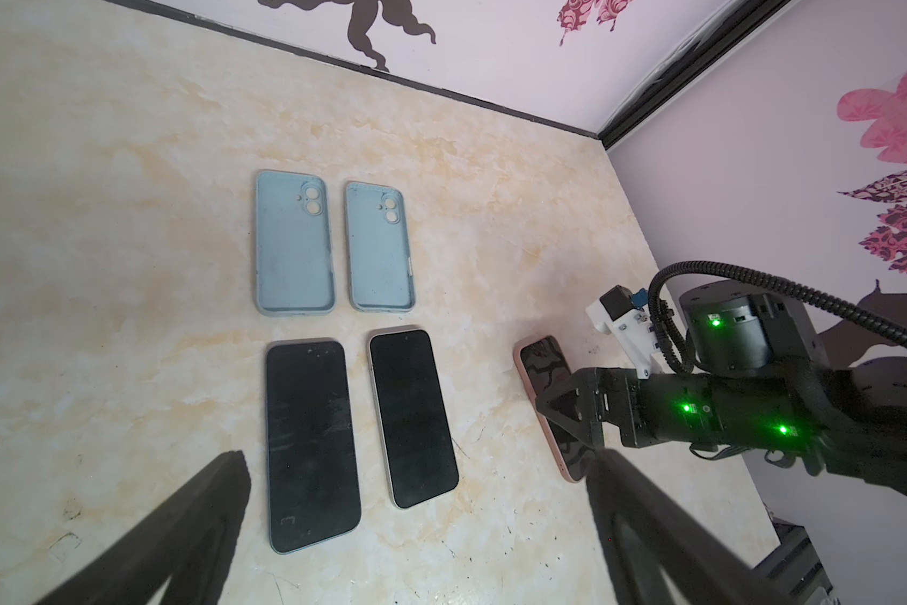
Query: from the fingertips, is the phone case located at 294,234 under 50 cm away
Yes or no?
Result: yes
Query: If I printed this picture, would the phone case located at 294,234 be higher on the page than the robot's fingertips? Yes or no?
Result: yes
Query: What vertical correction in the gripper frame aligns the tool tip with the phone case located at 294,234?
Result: 5.2 cm down
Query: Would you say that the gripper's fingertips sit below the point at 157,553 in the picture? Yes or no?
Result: no
